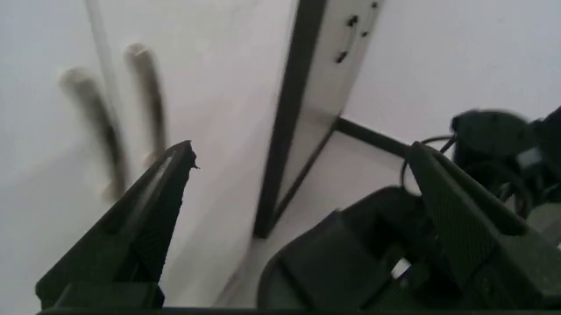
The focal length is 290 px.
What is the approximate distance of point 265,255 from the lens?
0.786 m

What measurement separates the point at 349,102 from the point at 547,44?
1.876ft

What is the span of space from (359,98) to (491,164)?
2.967 feet

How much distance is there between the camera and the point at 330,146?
116.1 centimetres

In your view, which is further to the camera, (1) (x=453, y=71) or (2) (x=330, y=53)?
(1) (x=453, y=71)

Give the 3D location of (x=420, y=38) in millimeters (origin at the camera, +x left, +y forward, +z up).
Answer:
(-435, 886, 384)

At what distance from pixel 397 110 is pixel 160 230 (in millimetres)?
1068

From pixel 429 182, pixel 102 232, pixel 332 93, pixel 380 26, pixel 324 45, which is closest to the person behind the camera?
pixel 102 232

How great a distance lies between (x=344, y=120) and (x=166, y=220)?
1089 mm

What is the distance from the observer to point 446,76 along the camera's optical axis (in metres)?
0.914

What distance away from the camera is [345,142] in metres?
1.204

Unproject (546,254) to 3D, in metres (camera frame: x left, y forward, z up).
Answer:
(-0.069, 0.074, -0.024)

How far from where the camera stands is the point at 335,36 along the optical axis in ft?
1.769

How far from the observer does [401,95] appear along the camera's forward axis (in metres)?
1.001

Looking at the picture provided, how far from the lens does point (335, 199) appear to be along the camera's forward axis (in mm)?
972

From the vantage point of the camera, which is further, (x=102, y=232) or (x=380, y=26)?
(x=380, y=26)

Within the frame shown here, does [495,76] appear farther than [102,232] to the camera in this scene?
Yes

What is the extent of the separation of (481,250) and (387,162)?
114.7cm

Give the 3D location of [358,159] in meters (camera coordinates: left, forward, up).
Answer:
(-0.308, 1.139, 0.008)

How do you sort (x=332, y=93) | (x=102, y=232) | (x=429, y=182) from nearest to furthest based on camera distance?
(x=102, y=232)
(x=429, y=182)
(x=332, y=93)

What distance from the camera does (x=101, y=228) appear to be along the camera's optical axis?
0.263 ft

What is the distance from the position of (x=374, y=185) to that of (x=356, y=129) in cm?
23.3

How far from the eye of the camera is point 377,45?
3.097 feet
